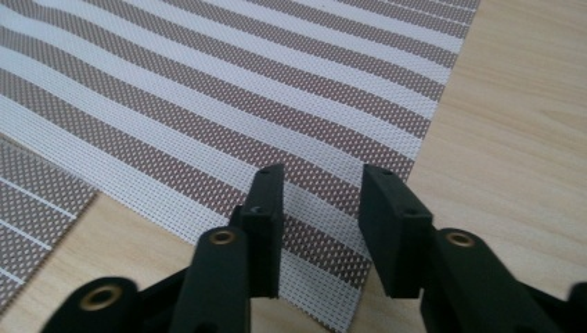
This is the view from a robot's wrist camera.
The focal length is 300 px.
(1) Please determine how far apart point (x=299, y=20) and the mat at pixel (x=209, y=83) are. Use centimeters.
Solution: Roughly 6.3 cm.
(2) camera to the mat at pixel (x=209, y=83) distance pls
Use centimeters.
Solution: Roughly 14.6 cm.
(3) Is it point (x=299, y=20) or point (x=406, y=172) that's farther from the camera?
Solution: Point (x=299, y=20).
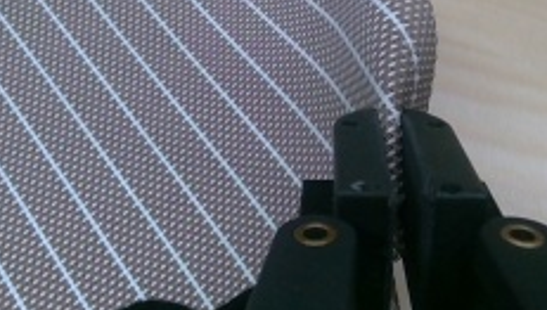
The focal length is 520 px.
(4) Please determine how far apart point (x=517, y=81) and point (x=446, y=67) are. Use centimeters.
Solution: Roughly 2.4 cm.
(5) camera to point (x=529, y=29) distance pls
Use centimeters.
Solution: Roughly 17.2 cm.
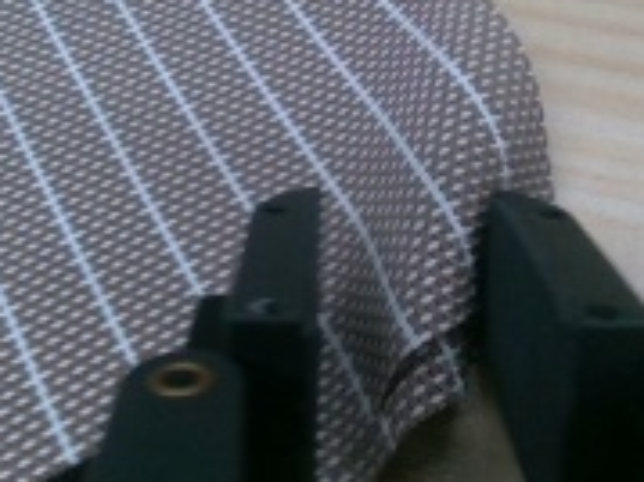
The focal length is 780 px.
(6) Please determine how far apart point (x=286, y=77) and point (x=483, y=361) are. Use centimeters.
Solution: Roughly 5.5 cm.
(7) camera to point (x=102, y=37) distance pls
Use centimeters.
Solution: Roughly 13.0 cm.
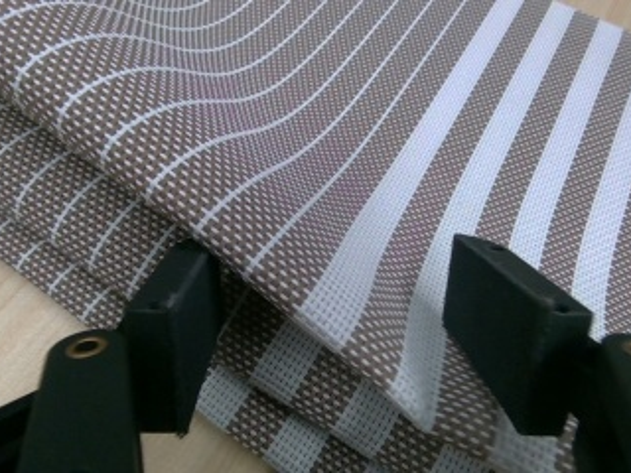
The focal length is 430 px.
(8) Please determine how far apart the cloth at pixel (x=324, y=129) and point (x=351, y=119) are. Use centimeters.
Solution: Roughly 1.4 cm.
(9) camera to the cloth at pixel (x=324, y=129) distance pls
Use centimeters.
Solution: Roughly 14.6 cm.
